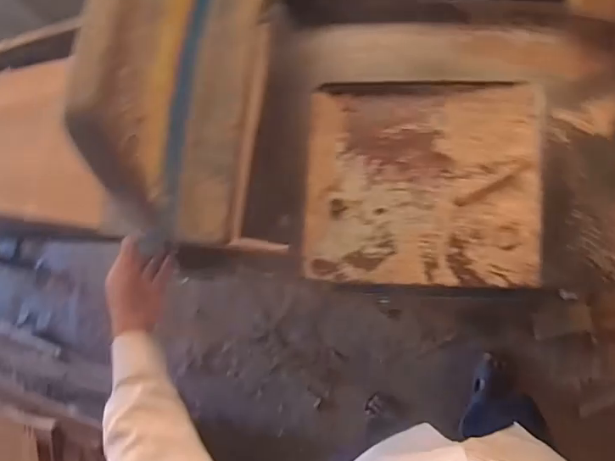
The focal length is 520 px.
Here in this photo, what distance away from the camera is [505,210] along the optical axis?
24.83 inches

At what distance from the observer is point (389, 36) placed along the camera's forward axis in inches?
29.23

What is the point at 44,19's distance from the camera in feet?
3.913

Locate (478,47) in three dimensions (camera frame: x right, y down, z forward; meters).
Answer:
(0.234, -0.259, 0.672)

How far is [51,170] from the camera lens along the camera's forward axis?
90.6cm

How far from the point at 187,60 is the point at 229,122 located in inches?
3.56

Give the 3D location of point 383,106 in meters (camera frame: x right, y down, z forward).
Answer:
(0.102, -0.171, 0.698)

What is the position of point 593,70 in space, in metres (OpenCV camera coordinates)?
(0.381, -0.221, 0.605)

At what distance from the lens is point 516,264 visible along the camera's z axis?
0.618 meters

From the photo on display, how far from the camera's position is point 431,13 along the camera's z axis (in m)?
0.732

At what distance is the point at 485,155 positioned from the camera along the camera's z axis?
25.28 inches

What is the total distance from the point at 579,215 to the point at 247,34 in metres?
0.467

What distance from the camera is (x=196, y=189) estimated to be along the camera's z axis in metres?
0.574

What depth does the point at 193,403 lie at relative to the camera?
1656 millimetres
